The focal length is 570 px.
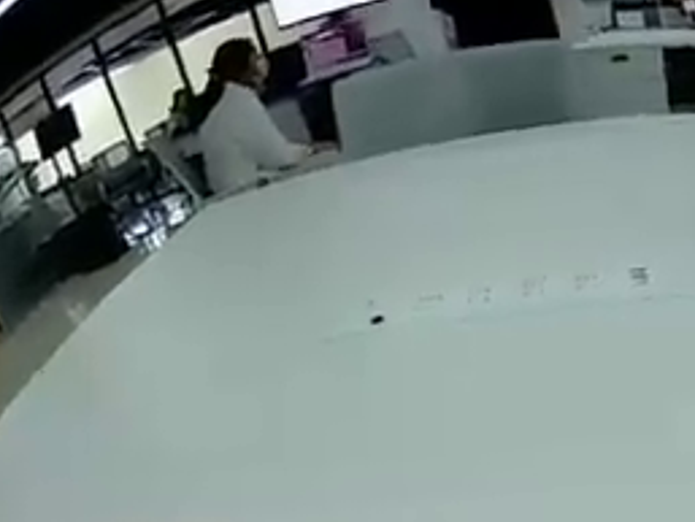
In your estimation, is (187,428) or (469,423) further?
(187,428)

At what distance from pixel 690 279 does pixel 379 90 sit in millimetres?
763

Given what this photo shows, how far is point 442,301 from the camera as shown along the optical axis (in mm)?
423

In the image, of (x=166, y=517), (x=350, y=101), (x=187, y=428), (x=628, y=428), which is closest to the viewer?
(x=628, y=428)

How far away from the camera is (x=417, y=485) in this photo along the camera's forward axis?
0.857 feet

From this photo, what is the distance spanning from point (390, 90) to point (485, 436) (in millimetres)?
837

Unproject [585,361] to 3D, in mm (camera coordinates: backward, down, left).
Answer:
(-304, 54, -136)

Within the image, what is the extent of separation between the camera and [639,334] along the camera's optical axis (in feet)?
1.016

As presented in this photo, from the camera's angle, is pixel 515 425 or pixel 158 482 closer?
pixel 515 425

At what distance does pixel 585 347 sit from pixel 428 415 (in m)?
0.103

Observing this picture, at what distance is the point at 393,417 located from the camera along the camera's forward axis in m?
0.316

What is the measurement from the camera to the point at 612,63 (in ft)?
7.038

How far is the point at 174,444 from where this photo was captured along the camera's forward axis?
0.372m

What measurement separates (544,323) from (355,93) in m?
0.774

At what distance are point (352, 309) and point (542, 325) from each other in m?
0.163

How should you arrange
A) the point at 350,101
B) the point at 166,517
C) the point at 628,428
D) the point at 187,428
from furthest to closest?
the point at 350,101
the point at 187,428
the point at 166,517
the point at 628,428

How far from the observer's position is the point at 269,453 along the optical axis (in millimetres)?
327

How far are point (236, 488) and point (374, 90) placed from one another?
33.29 inches

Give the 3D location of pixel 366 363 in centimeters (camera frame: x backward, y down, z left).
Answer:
(-37.9, 6.9, -1.3)

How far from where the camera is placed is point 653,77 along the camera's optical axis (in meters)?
2.140

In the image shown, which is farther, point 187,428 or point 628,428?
point 187,428

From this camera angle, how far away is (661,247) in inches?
15.74

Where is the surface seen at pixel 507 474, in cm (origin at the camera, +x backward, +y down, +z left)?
(-24.7, 9.9, -7.4)
